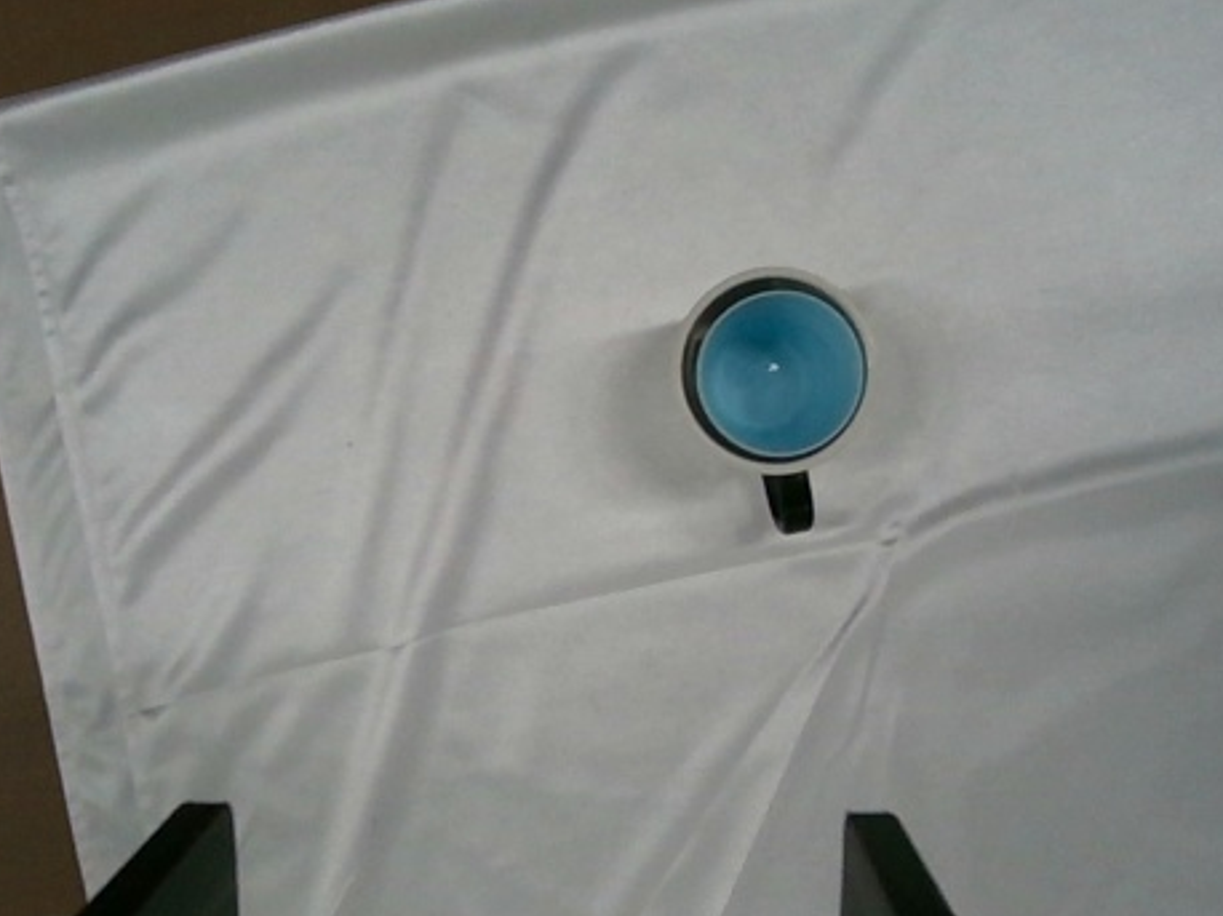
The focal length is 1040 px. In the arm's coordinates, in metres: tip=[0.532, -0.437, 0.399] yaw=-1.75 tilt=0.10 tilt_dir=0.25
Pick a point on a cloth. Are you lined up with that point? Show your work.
Cloth: at (399, 575)
Going straight down, the gripper lands at: (620, 583)
Error right in the image ≈ -0.122 m
Error up in the image ≈ 0.006 m
Image right, in the arm's axes = (cos(yaw), sin(yaw)) = (cos(-1.75), sin(-1.75)) = (-0.178, -0.984)
Image up, in the arm's axes = (-sin(yaw), cos(yaw)) = (0.984, -0.178)
Move = error right × image right + error up × image up = -0.122 × (-0.178, -0.984) + 0.006 × (0.984, -0.178) = (0.028, 0.119) m
New position = tip + move = (0.532, -0.437) + (0.028, 0.119) = (0.560, -0.318) m
Distance to move = √(0.028² + 0.119²) = 0.122 m
Lined up (within 0.02 m)? 0.122 ≥ 0.02, so no
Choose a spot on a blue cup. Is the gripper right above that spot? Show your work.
Blue cup: at (773, 348)
Going straight down, the gripper lands at: (620, 583)
Error right in the image ≈ 0.075 m
Error up in the image ≈ 0.116 m
Image right, in the arm's axes = (cos(yaw), sin(yaw)) = (cos(-1.75), sin(-1.75)) = (-0.178, -0.984)
Image up, in the arm's axes = (-sin(yaw), cos(yaw)) = (0.984, -0.178)
Move = error right × image right + error up × image up = 0.075 × (-0.178, -0.984) + 0.116 × (0.984, -0.178) = (0.101, -0.094) m
New position = tip + move = (0.532, -0.437) + (0.101, -0.094) = (0.633, -0.531) m
Distance to move = √(0.101² + (-0.094)²) = 0.138 m
Lined up (within 0.02 m)? 0.138 ≥ 0.02, so no
